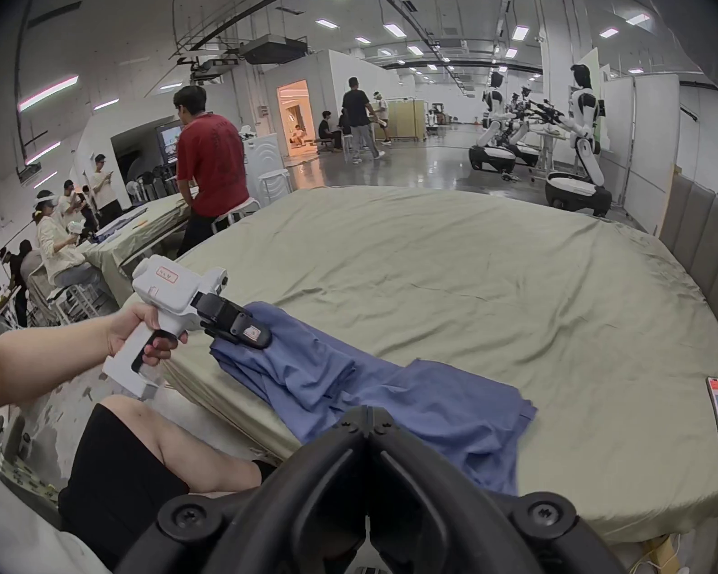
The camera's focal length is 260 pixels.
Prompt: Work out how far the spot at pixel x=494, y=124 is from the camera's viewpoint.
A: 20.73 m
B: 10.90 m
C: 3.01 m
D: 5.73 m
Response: C

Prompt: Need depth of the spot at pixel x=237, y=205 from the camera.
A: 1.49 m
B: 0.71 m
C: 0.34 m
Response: A

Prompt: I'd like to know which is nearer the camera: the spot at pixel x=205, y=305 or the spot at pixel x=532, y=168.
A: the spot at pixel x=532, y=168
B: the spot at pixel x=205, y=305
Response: B

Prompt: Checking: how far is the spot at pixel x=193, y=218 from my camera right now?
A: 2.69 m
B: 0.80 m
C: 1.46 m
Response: C

